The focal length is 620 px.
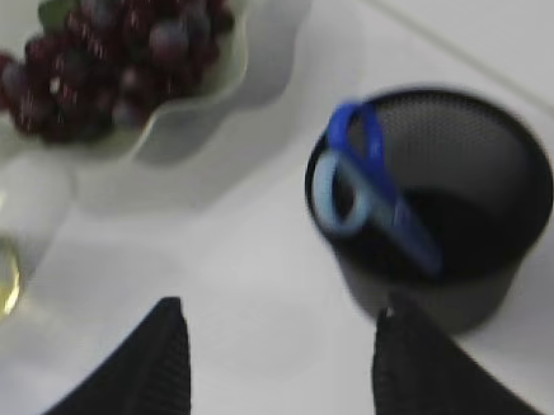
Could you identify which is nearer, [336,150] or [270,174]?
[336,150]

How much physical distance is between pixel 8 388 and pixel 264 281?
5.62 inches

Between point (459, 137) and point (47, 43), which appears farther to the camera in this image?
point (47, 43)

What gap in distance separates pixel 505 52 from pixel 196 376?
0.243m

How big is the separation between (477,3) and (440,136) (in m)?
0.154

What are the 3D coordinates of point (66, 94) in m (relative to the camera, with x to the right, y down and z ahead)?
(-0.108, -0.058, 0.321)

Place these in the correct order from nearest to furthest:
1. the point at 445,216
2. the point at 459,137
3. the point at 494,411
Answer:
the point at 494,411 → the point at 459,137 → the point at 445,216

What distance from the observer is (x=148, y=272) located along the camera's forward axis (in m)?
0.340

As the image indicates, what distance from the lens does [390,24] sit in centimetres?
37.6

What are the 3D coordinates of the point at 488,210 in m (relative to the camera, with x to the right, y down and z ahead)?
(0.096, 0.001, 0.284)

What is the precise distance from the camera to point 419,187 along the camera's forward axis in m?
0.302

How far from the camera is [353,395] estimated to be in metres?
0.291

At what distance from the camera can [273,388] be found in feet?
0.984

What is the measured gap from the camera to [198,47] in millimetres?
316

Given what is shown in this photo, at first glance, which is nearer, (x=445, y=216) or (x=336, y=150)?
(x=336, y=150)

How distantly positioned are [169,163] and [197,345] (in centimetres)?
11.0

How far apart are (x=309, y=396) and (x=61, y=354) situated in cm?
13.2

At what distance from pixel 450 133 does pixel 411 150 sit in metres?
0.023

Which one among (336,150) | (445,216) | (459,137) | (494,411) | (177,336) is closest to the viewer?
(494,411)

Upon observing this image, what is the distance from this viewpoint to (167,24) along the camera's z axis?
29.1 centimetres

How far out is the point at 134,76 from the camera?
12.40 inches

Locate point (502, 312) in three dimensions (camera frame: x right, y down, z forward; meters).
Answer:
(0.105, 0.049, 0.292)

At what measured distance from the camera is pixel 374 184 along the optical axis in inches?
9.30
